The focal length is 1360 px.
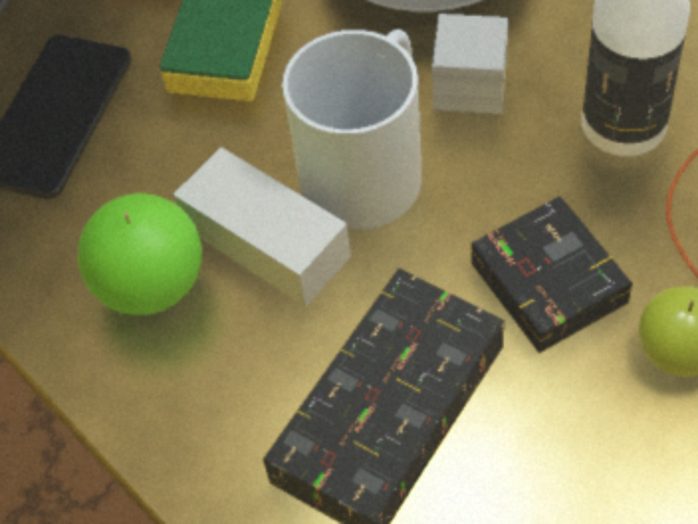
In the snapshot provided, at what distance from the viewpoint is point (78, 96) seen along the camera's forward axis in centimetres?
106.3

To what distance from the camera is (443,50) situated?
1005 mm

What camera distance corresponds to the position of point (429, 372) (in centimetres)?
87.6

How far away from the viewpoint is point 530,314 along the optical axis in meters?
0.906

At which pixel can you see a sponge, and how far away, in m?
(221, 34), 1.057 m

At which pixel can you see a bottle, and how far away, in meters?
(635, 48), 0.906 meters

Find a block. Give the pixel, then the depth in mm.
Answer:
(264, 225), 943 mm

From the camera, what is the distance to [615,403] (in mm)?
897

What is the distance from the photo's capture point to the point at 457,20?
1.020 m
